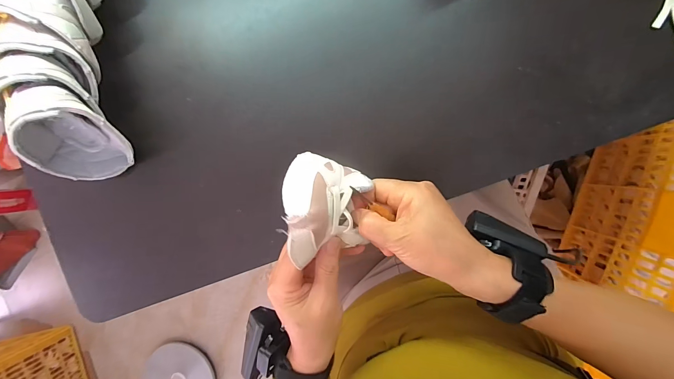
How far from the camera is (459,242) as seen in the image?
0.782 ft

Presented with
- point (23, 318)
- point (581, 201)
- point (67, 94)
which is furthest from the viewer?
point (23, 318)

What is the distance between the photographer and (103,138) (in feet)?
1.09

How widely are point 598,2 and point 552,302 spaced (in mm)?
275

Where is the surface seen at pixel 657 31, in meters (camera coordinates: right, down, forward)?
(0.287, -0.142, 0.273)

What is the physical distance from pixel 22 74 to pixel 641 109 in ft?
1.89

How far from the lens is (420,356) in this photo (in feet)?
0.94

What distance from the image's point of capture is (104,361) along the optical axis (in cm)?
129.9

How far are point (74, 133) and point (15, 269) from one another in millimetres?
1690

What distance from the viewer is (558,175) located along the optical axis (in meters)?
0.83

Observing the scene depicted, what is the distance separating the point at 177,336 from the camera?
120.6cm

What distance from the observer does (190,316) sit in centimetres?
119.0

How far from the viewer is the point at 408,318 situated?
36.4 cm

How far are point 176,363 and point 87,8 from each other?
129.9cm

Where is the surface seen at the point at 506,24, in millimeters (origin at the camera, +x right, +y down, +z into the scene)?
(163, -159, 293)

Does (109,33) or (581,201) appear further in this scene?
(581,201)

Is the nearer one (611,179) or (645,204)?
(645,204)

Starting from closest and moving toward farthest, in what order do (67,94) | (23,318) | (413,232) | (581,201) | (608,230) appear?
(413,232) < (67,94) < (608,230) < (581,201) < (23,318)

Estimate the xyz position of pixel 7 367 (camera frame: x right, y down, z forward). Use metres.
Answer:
(-1.160, 0.627, 1.073)

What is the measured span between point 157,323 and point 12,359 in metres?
0.47

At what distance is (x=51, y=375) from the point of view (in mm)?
1186

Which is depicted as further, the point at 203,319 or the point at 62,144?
the point at 203,319

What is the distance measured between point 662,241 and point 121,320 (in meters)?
1.67
